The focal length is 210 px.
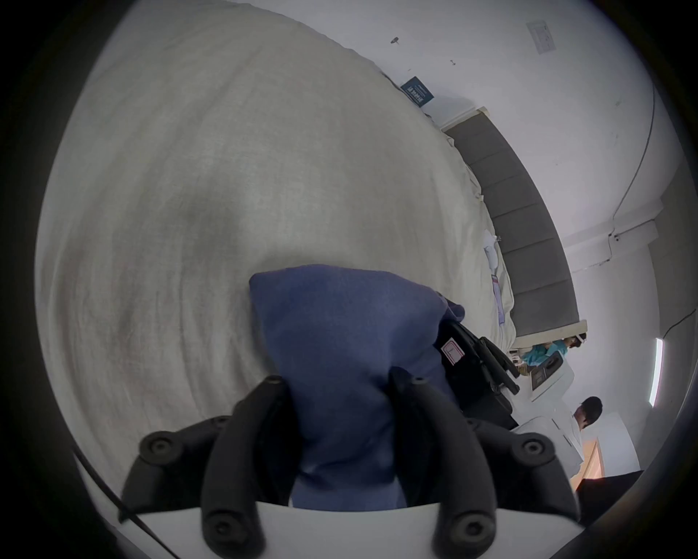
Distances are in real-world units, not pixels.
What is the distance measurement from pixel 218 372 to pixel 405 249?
0.205 metres

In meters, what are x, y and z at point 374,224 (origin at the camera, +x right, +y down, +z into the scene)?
(0.024, -0.054, 0.193)

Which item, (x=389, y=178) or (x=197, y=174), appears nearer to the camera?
(x=197, y=174)

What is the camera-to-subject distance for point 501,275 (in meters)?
0.624

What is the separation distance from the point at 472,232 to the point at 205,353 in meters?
0.584

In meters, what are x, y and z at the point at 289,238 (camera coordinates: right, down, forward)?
(-0.038, -0.026, 0.126)

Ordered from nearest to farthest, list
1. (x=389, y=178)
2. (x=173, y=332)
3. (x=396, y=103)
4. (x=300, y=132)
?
(x=173, y=332) < (x=300, y=132) < (x=389, y=178) < (x=396, y=103)

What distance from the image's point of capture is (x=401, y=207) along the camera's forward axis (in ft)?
0.790

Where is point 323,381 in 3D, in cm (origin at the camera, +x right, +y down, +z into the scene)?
(-1.2, 4.8, 8.9)

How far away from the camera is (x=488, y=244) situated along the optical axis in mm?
575

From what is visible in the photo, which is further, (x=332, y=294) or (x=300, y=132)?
(x=300, y=132)

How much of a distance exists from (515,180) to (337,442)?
1023mm

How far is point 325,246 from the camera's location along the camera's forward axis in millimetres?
145

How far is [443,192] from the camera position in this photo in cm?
39.4

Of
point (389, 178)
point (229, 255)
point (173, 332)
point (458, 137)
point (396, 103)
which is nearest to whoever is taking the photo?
point (173, 332)

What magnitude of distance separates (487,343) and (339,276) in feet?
0.542

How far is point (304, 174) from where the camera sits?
145 mm

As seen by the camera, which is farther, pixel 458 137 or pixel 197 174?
pixel 458 137

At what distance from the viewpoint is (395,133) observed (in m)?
0.307

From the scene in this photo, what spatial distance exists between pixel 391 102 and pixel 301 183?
461mm

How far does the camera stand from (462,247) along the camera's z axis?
39.2cm

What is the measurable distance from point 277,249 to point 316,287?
39 millimetres

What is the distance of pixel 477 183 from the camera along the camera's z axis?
72.5 cm
